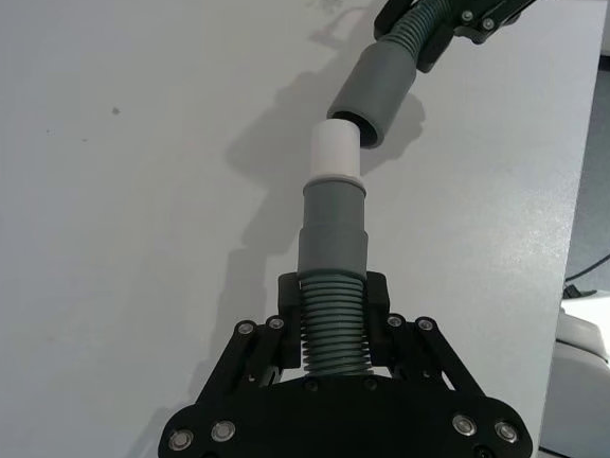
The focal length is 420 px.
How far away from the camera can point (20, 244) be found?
29.7cm

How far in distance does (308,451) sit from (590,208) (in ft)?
3.994

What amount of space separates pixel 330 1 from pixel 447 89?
0.145m

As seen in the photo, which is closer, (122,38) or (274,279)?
(274,279)

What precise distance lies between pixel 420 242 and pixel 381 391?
0.615 ft

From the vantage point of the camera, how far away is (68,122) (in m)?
0.339

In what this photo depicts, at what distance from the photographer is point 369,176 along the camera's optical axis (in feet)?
1.015

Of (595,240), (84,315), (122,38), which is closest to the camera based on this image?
(84,315)

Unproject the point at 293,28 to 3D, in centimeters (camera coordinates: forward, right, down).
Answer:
(38.2, -1.0, -18.2)

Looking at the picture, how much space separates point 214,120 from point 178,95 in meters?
0.040

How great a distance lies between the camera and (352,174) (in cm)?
18.2

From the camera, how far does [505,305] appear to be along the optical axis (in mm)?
278

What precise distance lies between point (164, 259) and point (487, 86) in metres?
0.289

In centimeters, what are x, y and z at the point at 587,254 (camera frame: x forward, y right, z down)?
(101.1, 70.5, 6.5)

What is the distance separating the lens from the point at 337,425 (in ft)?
0.355

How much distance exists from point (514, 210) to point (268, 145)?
0.636ft

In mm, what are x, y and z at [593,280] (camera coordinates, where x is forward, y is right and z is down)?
(988, 707, 126)

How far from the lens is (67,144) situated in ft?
1.087

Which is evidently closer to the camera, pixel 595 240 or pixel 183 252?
pixel 183 252

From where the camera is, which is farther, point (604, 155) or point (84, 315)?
point (604, 155)

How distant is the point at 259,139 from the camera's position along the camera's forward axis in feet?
1.120

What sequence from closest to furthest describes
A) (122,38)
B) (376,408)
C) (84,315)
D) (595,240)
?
(376,408), (84,315), (122,38), (595,240)

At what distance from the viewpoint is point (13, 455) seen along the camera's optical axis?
247 millimetres
